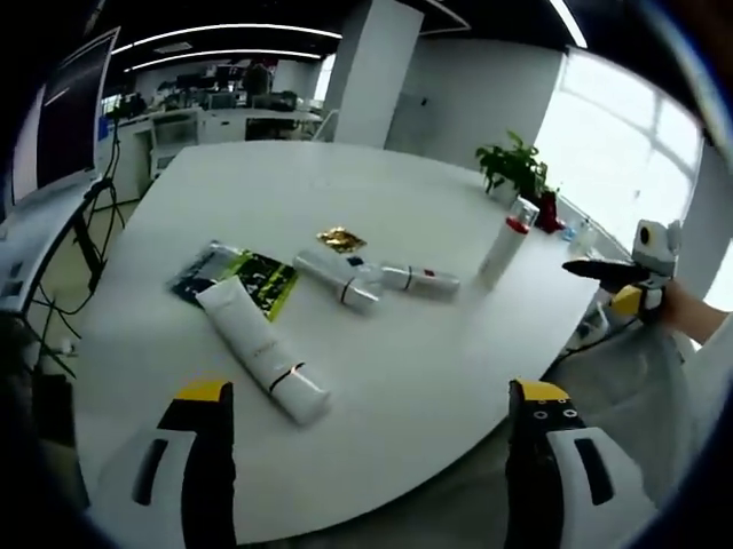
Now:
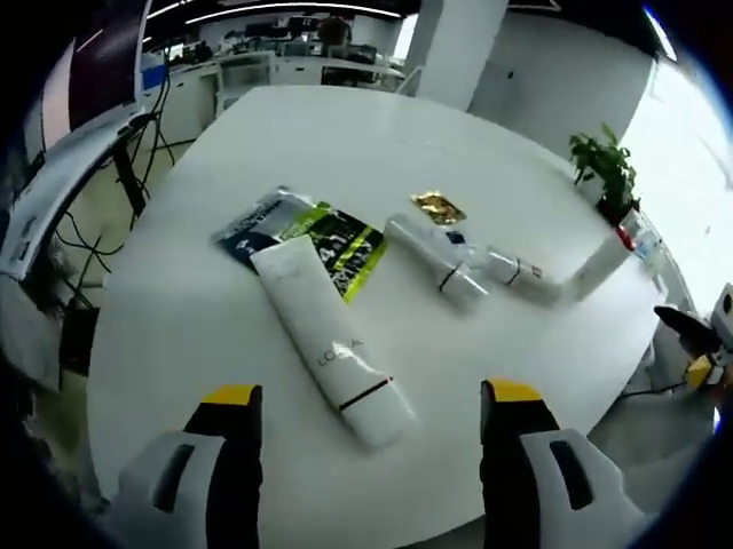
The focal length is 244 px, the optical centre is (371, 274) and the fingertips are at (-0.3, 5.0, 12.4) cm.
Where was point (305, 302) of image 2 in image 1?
[240, 322]
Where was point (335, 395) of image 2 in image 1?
[266, 383]
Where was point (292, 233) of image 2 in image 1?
[225, 276]
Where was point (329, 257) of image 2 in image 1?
[253, 290]
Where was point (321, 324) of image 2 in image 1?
[254, 337]
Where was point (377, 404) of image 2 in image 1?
[296, 383]
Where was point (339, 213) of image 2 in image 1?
[259, 256]
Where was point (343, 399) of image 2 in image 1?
[270, 384]
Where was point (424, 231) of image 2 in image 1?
[326, 260]
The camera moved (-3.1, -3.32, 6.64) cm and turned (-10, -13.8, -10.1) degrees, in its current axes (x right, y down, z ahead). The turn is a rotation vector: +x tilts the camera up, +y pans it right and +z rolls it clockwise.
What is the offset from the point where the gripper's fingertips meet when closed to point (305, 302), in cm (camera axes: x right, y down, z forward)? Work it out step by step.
Match in image 1: (240, 322)
Lens distortion: large, but it has little effect on this depth
Corrected for the turn = (240, 322) rotated by (10, 13.8, 10.1) degrees = (307, 260)
Shift in y = 260 − 302 = -42 px
Pixels from centre = 260 − 274 = -14 px
Depth = (focal length × move down − pixels from centre × move ahead) ÷ shift = (244 × (-3.32) − (-14) × 6.64) ÷ (-42) = (-810.08 − (-92.96)) ÷ (-42) = -717.12 ÷ (-42) = 17.1 cm
Right of the camera ≈ -4.8 cm
Down from the camera ≈ 2.0 cm
From the fingertips = (right, down, depth) − fingertips = (-4.8, 2.0, 17.1) − (-0.3, 5.0, 12.4) = (-4.5, -3.0, 4.7) cm
If I closed now, would that point be between the fingertips? no
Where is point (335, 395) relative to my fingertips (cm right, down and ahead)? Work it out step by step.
Match in image 1: (266, 383)
Lens distortion: large, but it has little effect on this depth
Corrected for the turn = (266, 383) rotated by (10, 13.8, 10.1) degrees = (322, 317)
Shift in y = 317 − 395 = -78 px
Pixels from centre = 317 − 274 = 43 px
Depth = (focal length × move down − pixels from centre × move ahead) ÷ shift = (244 × (-3.32) − 43 × 6.64) ÷ (-78) = (-810.08 − 285.52) ÷ (-78) = -1095.6 ÷ (-78) = 14.0 cm
Right of the camera ≈ -2.4 cm
Down from the camera ≈ 7.6 cm
From the fingertips = (right, down, depth) − fingertips = (-2.4, 7.6, 14.0) − (-0.3, 5.0, 12.4) = (-2.1, 2.6, 1.6) cm
If I closed now, would that point be between the fingertips? no
